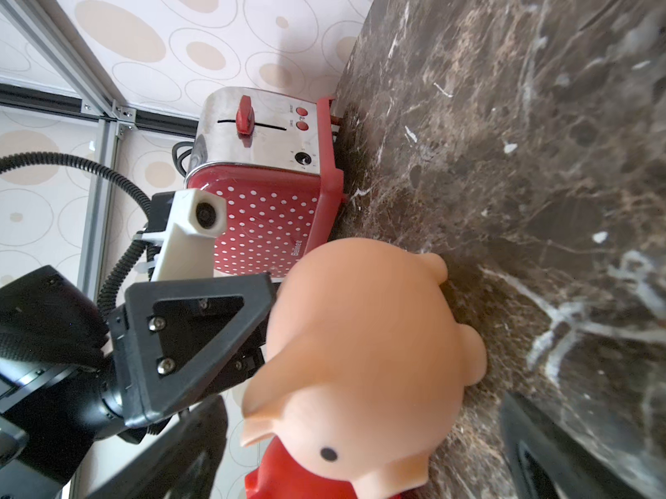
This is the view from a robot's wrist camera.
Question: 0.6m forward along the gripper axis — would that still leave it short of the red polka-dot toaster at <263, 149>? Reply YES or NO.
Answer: NO

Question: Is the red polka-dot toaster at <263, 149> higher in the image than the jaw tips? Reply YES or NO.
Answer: YES

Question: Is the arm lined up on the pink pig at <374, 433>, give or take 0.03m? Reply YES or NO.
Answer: YES

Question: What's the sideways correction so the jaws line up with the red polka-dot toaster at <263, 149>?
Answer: Left 0.122m

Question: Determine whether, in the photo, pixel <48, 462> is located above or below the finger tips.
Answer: Below

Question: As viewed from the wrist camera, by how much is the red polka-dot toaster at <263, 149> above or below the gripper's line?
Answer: Up 0.037m

